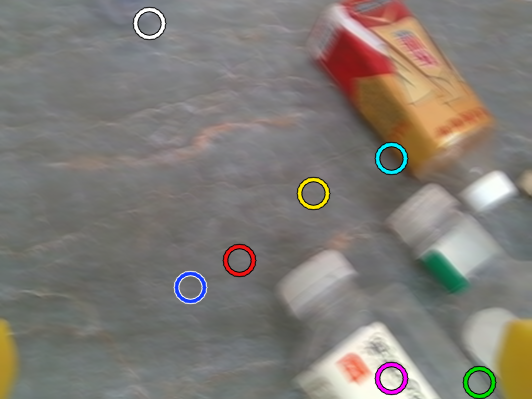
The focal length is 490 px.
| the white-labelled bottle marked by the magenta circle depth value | 9 inches |
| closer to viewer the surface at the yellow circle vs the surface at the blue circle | The surface at the blue circle |
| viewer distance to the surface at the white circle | 15 inches |
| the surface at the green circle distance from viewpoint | 12 inches |
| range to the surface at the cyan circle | 15 inches |
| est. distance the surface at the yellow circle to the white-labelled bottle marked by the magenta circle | 5 inches |
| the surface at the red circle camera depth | 12 inches |
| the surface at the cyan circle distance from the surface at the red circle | 6 inches |
